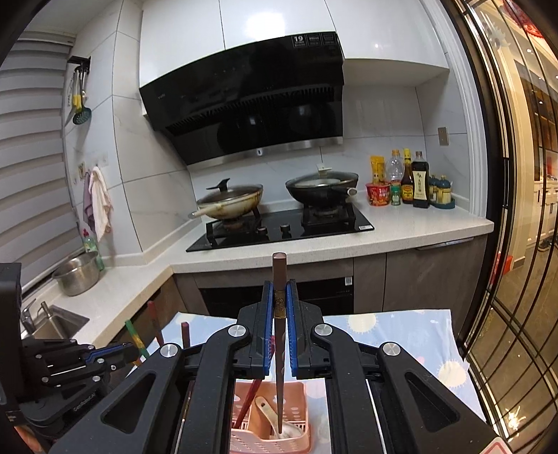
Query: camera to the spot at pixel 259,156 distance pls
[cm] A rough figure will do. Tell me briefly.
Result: Approximately 118 centimeters.
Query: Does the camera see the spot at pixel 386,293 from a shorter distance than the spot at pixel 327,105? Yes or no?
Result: yes
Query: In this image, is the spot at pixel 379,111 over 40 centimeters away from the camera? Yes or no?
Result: yes
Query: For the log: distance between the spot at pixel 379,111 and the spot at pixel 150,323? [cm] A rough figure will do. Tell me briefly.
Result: Approximately 146 centimeters.
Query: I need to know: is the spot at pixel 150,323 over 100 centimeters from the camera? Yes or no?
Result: no
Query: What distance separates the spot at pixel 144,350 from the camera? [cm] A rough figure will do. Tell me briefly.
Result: Somewhere near 20 centimeters.
